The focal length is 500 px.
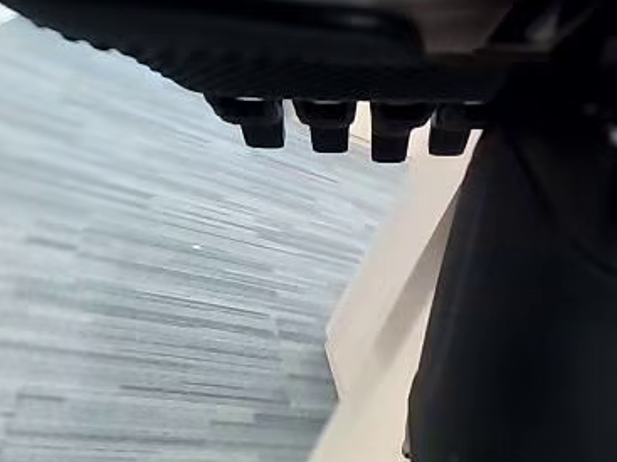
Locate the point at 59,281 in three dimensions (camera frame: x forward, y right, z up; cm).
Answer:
(122.2, -55.3, -11.2)

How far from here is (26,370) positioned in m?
0.994

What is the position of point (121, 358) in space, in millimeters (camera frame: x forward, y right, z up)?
(1094, -376, -260)

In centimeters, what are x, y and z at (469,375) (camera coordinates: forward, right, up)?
(6.2, 2.1, -1.9)

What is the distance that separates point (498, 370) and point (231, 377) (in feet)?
3.774

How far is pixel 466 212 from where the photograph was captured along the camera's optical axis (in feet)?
0.212

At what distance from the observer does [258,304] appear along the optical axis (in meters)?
1.410

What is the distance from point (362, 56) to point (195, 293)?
135.1cm

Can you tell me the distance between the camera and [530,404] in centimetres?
5.6

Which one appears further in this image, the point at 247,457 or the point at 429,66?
the point at 247,457

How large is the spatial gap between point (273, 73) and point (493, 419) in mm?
52

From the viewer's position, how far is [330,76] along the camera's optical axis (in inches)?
2.55

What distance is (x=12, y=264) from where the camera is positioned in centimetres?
121.3

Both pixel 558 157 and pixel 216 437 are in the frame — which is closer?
pixel 558 157

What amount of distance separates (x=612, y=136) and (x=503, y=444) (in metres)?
0.039

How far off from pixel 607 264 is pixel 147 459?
39.63 inches

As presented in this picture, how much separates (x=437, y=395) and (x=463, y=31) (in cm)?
4.8

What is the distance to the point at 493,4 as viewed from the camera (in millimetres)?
45

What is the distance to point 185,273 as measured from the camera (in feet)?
4.661

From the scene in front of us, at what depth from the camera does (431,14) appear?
0.156 ft
